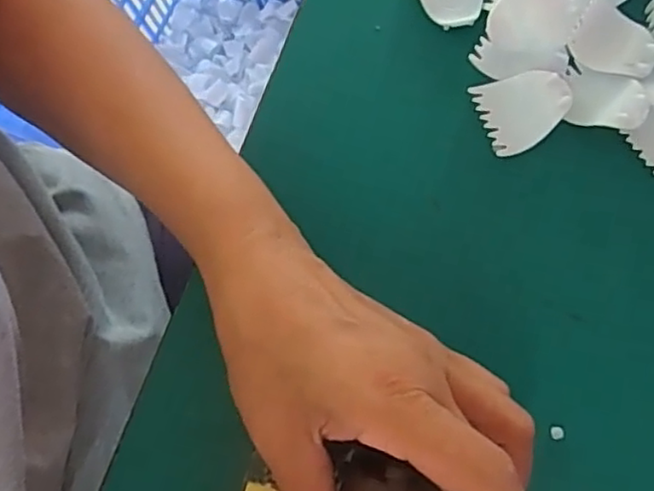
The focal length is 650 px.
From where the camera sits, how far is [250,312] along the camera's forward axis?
0.824ft

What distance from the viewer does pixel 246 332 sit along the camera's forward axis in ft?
0.815

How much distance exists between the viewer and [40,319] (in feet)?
1.130

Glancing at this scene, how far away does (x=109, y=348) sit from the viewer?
0.366 m

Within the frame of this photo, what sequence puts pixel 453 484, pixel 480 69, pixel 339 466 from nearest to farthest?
1. pixel 453 484
2. pixel 339 466
3. pixel 480 69

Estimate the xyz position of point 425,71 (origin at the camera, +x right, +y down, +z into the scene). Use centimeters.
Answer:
(5.1, -9.1, 32.8)

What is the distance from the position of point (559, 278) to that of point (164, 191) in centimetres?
18.4

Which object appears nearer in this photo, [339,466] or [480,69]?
[339,466]

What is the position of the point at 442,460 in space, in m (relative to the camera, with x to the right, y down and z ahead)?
(0.038, 0.069, 0.216)

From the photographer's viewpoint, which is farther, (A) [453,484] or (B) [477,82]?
(B) [477,82]

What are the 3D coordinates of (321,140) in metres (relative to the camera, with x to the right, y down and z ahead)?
(-0.002, -0.054, 0.329)

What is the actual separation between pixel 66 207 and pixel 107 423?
0.127 metres

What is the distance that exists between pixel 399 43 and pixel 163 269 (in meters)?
0.212

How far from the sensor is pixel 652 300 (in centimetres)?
29.3

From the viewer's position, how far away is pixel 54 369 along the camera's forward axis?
1.112 feet

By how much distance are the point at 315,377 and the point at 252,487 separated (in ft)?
0.249

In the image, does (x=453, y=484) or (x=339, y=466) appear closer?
(x=453, y=484)

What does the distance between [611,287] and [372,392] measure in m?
0.142

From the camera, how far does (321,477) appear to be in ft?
0.807

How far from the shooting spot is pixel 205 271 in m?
0.273

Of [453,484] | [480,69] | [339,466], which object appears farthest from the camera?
[480,69]

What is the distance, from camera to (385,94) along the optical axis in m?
0.330

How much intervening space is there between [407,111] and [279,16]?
820 millimetres
